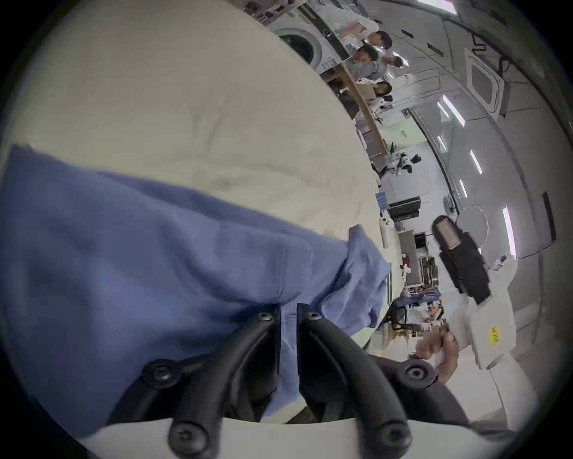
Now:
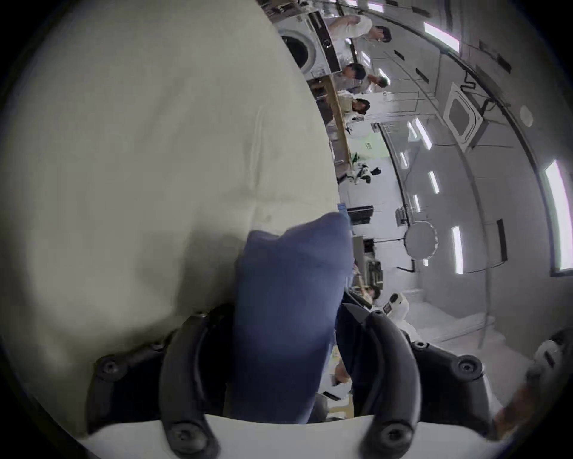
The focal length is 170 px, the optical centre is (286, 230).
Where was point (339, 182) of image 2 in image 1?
[381, 176]
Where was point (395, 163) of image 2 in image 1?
[434, 148]
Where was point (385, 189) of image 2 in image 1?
[429, 177]
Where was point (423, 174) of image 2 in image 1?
[464, 155]
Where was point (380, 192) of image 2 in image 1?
[424, 181]
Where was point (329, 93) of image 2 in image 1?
[348, 83]
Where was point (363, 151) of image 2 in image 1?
[399, 140]
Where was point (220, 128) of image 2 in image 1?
[161, 108]
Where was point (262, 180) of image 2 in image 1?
[218, 147]
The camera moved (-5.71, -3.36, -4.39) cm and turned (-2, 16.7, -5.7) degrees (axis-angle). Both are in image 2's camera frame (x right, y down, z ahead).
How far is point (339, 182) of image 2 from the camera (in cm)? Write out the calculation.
In image 1: (381, 176)
Lens distortion: too large to triangulate
Depth ≈ 417.6 cm
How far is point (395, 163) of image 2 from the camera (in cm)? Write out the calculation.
In image 1: (434, 148)
Lens distortion: too large to triangulate
Depth ≈ 485.4 cm
